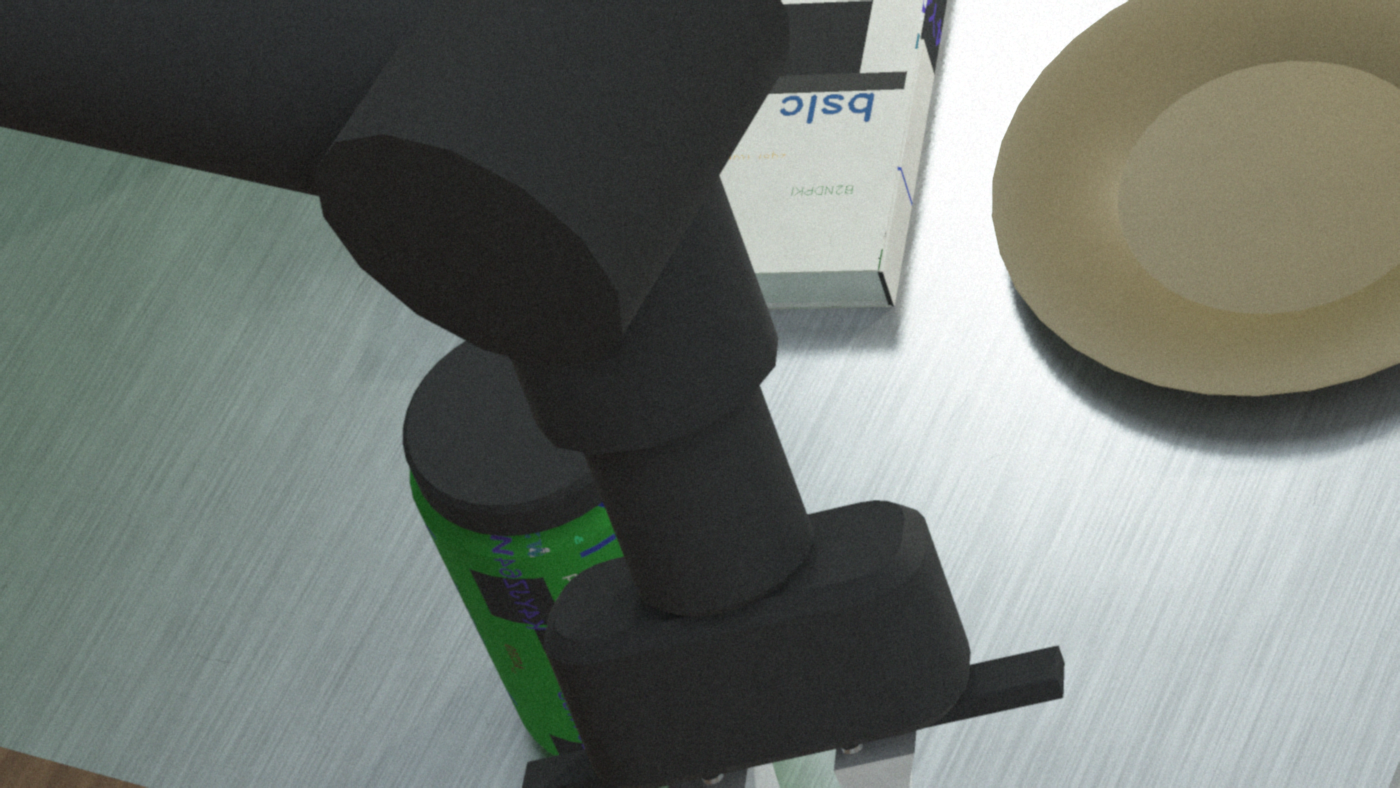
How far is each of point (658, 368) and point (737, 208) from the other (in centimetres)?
57.2

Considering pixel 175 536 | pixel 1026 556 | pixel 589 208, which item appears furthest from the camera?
pixel 175 536

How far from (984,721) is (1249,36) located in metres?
0.28

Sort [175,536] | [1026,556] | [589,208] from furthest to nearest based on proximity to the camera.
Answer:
[175,536] → [1026,556] → [589,208]

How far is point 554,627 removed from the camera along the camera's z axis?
1.02 meters

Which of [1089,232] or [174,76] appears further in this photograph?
[1089,232]

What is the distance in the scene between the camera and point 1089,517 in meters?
1.44

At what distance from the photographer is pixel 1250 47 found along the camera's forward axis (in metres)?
1.54

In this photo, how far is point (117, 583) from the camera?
1.52 meters

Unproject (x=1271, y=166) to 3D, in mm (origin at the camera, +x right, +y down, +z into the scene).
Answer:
(194, -77, 1505)

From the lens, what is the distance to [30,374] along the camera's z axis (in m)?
1.59

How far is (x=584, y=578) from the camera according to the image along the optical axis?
1.04 m

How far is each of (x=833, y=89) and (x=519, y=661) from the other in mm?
279

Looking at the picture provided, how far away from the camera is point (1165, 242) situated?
1496 mm

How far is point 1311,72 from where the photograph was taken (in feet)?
5.01

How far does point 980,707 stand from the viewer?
1023 millimetres

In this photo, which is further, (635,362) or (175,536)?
(175,536)

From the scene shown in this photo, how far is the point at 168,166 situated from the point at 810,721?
0.68 metres

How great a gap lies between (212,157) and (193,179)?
2.173ft

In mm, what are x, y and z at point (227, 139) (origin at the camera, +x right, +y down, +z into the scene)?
(-103, -56, 966)

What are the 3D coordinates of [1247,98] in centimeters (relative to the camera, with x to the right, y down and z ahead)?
(18.9, -10.2, 152.6)

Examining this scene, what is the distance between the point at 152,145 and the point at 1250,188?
0.61 meters
